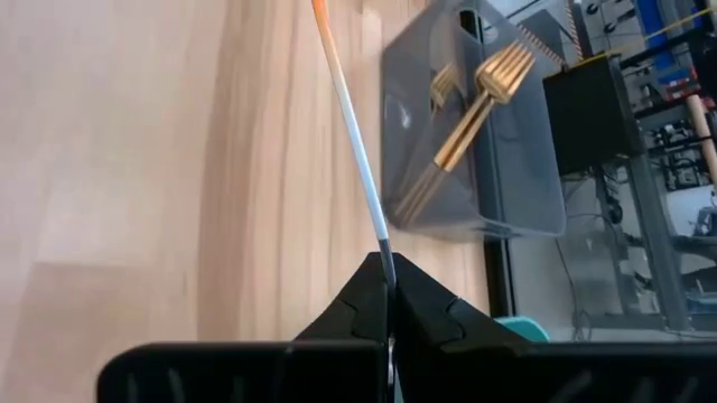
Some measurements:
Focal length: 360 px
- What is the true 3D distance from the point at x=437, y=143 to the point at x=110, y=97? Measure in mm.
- 250 mm
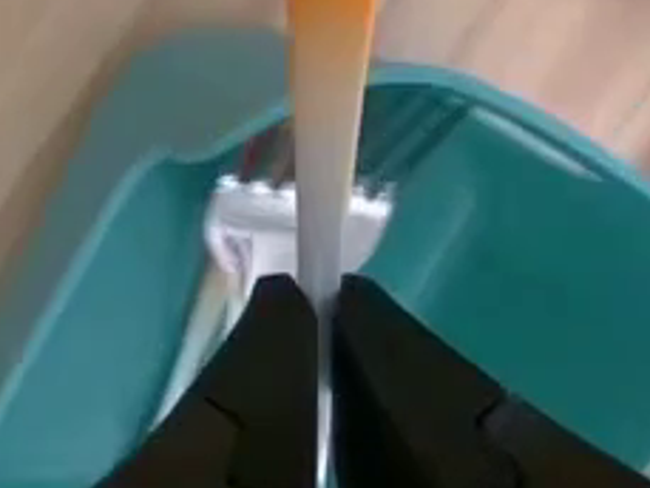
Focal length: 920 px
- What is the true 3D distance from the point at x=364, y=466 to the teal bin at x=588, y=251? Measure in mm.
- 153 mm
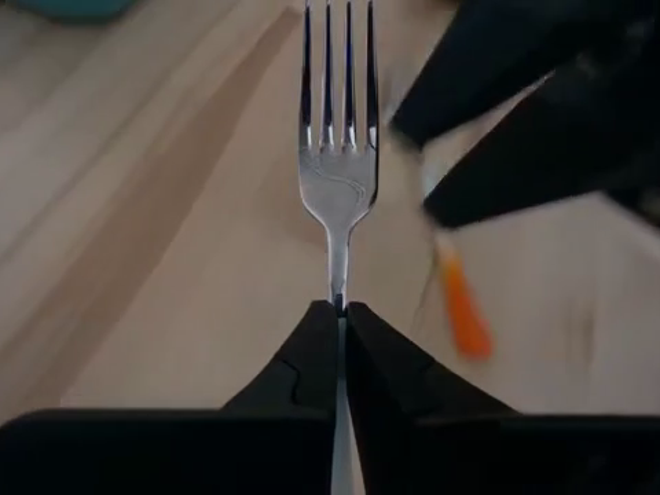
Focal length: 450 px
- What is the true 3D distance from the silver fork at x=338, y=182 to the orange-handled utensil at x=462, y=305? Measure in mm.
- 119 mm
